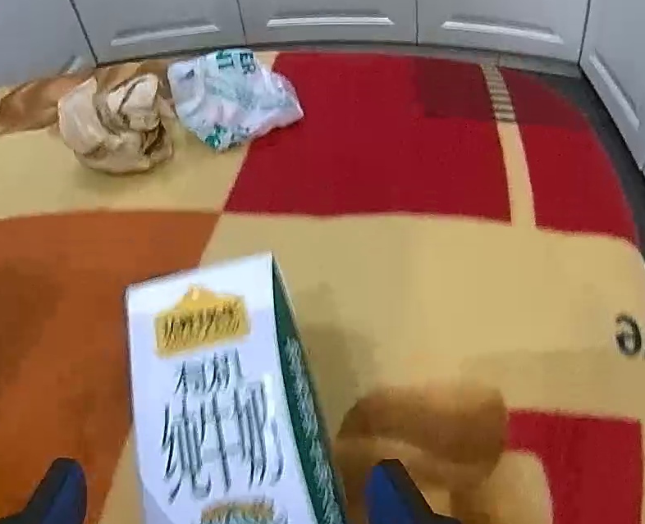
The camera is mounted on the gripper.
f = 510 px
Looking through the camera, the blanket seen at x=378, y=166 is about 23.1 centimetres away.
Looking through the camera, the white-and-green wrapper seen at x=231, y=97 is about 23.4 centimetres away.
Looking through the camera, the spot at x=628, y=252 is about 19.7 centimetres away.
Looking through the camera, the spot at x=314, y=342 is about 17.4 centimetres away.
Looking through the camera, the spot at x=603, y=382 is about 15.9 centimetres away.
Looking through the camera, the spot at x=29, y=416 is about 15.7 centimetres away.
The depth of the spot at x=592, y=415 is 15.2 centimetres.
Comparing how far the spot at x=343, y=180 and the spot at x=620, y=156 are from the camera, the farther is the spot at x=620, y=156.
